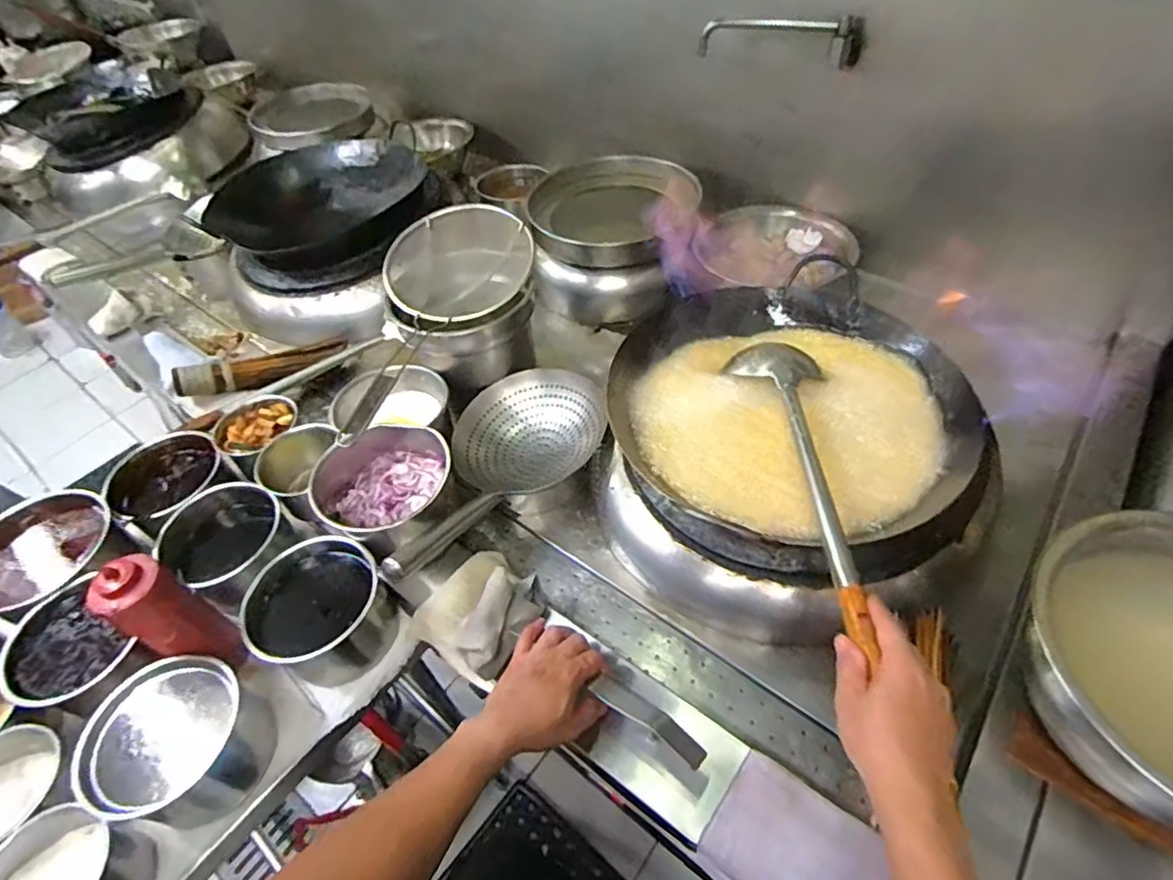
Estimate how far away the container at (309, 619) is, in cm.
72.5
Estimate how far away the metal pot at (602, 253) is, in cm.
118.9
